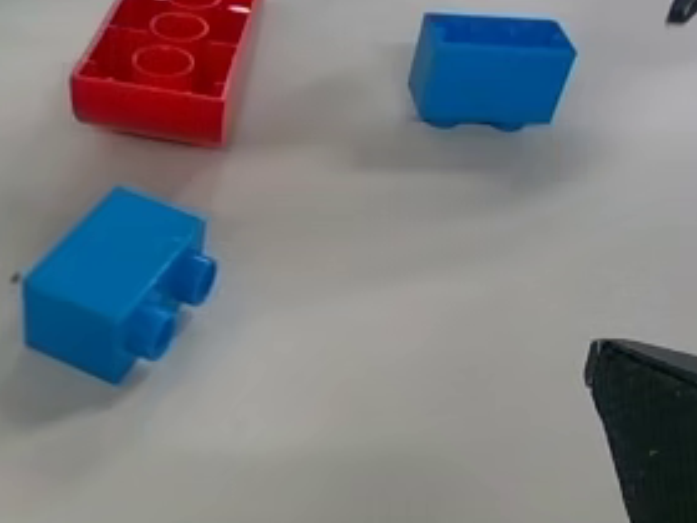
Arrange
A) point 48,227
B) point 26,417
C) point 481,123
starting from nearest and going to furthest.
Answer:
point 26,417, point 48,227, point 481,123

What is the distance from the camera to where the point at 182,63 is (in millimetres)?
215

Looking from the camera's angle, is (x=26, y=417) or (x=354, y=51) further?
(x=354, y=51)

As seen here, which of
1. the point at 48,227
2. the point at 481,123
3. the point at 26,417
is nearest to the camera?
the point at 26,417

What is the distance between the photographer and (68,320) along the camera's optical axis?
16.0 cm

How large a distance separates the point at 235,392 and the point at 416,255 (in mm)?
54

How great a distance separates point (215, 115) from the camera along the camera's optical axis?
0.658 ft

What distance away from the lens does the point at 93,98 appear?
0.202m

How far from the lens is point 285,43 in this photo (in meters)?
0.258

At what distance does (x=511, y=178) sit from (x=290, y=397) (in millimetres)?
86

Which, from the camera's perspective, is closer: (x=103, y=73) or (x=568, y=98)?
(x=103, y=73)

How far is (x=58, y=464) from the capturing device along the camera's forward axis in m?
0.150

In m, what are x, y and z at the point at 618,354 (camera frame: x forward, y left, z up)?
(0.104, -0.027, -0.010)

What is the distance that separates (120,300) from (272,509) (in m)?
0.042

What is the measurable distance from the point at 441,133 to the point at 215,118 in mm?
60

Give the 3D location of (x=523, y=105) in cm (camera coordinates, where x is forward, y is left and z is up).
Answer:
(23.8, -4.0, 3.6)

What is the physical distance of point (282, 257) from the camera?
196 millimetres

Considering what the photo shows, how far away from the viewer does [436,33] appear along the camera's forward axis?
23.0cm

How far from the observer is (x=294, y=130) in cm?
23.1

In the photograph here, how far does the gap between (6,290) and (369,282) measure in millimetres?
69

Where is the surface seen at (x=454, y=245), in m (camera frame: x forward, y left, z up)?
(0.206, -0.021, 0.003)

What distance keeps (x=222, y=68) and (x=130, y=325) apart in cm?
8.2

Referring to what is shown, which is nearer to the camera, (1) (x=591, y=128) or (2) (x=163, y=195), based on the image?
(2) (x=163, y=195)
